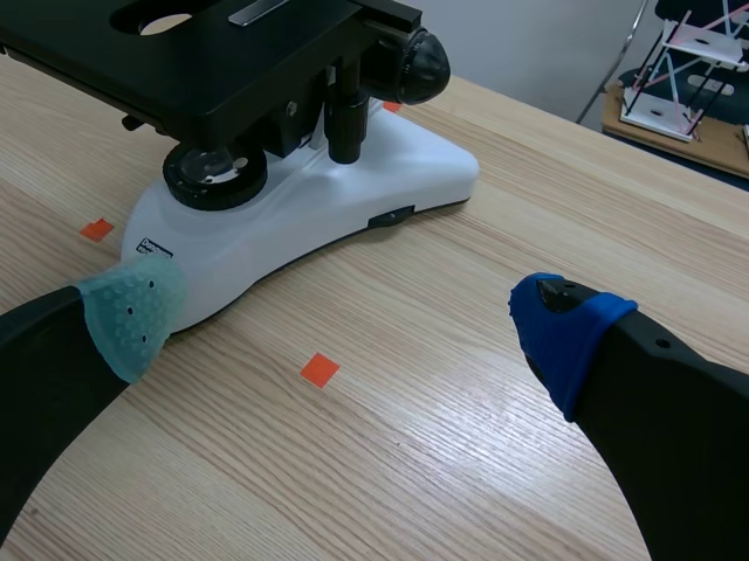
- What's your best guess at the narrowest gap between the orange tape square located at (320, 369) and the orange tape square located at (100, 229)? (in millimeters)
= 196
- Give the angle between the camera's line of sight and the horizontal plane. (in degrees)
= 55
